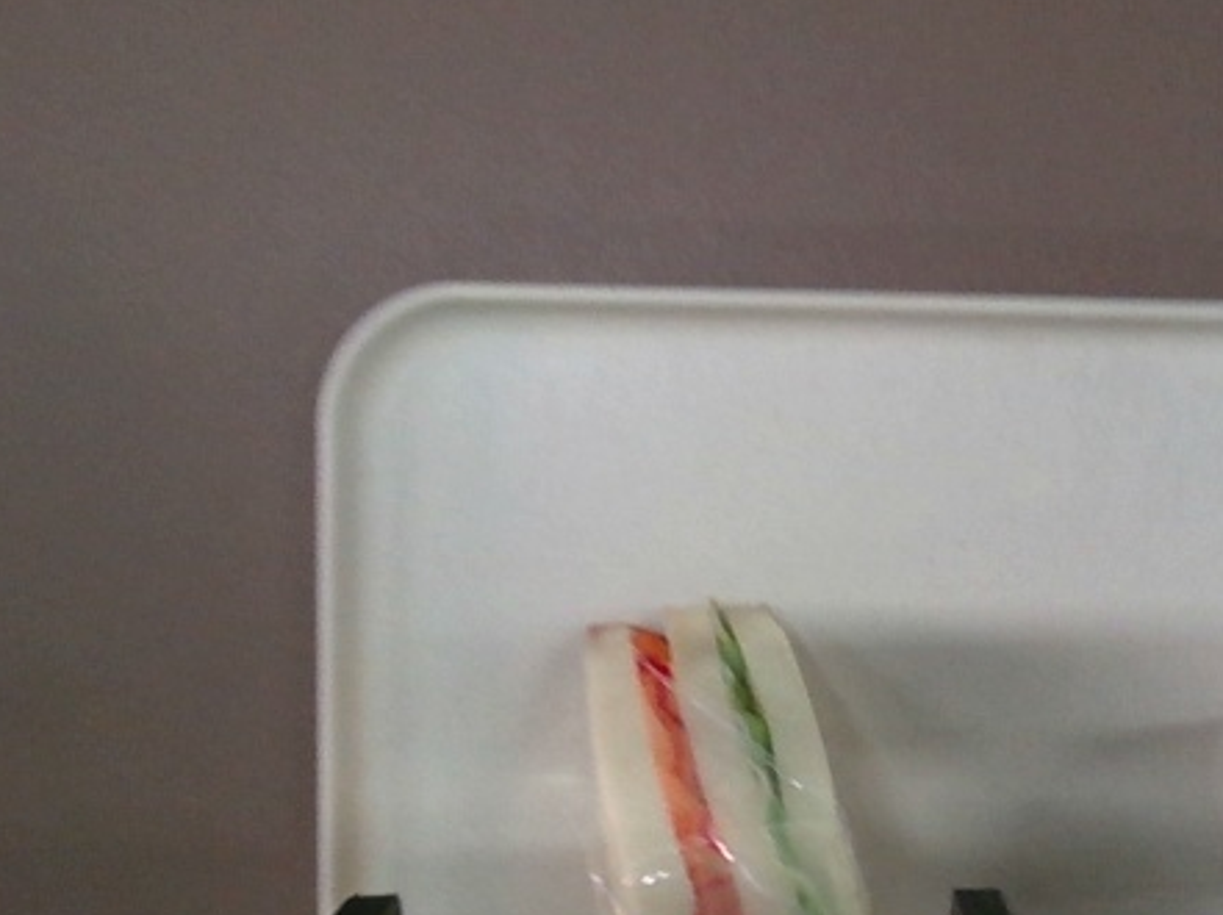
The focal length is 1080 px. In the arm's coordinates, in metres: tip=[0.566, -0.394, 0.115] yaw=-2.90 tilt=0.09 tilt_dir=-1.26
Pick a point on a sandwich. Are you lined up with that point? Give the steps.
Sandwich: pixel (727, 874)
Spot straight below the gripper: (692, 749)
Offset right in the picture: about 0.007 m
Offset up in the picture: about -0.020 m
Picture right, in the arm's axes = (cos(yaw), sin(yaw)) = (cos(-2.90), sin(-2.90)) = (-0.971, -0.239)
Picture up, in the arm's axes = (-sin(yaw), cos(yaw)) = (0.239, -0.971)
Move = offset right * picture right + offset up * picture up = 0.007 * (-0.971, -0.239) + (-0.020) * (0.239, -0.971) = (-0.012, 0.018) m
Target = tip + move = (0.566, -0.394) + (-0.012, 0.018) = (0.554, -0.376) m
Length of the move = sqrt((-0.012)^2 + 0.018^2) = 0.022 m
Lined up (within 0.02 m)? 0.022 >= 0.02, so no
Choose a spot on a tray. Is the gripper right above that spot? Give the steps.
Tray: pixel (1019, 483)
Spot straight below the gripper: (692, 749)
Offset right in the picture: about 0.079 m
Offset up in the picture: about 0.054 m
Picture right, in the arm's axes = (cos(yaw), sin(yaw)) = (cos(-2.90), sin(-2.90)) = (-0.971, -0.239)
Picture up, in the arm's axes = (-sin(yaw), cos(yaw)) = (0.239, -0.971)
Move = offset right * picture right + offset up * picture up = 0.079 * (-0.971, -0.239) + 0.054 * (0.239, -0.971) = (-0.064, -0.071) m
Target = tip + move = (0.566, -0.394) + (-0.064, -0.071) = (0.502, -0.465) m
Length of the move = sqrt((-0.064)^2 + (-0.071)^2) = 0.096 m
Lined up (within 0.02 m)? 0.096 >= 0.02, so no
